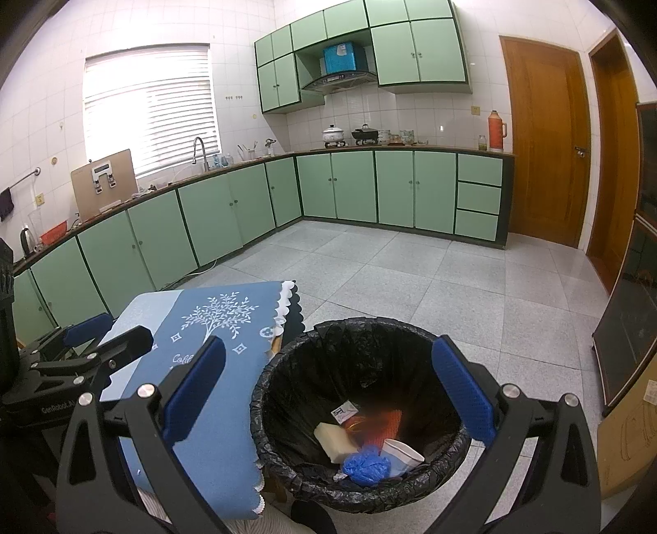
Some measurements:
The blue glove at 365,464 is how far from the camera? around 33.2 cm
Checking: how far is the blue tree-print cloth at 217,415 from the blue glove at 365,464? around 26.1 cm
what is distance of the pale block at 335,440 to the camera around 41.3 cm
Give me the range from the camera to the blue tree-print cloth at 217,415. around 31.7 cm
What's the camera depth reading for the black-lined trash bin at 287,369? around 39.9 cm
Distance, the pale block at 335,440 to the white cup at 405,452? around 14.3 cm
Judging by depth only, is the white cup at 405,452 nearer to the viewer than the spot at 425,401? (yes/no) yes
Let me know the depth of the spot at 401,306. around 130.2 cm
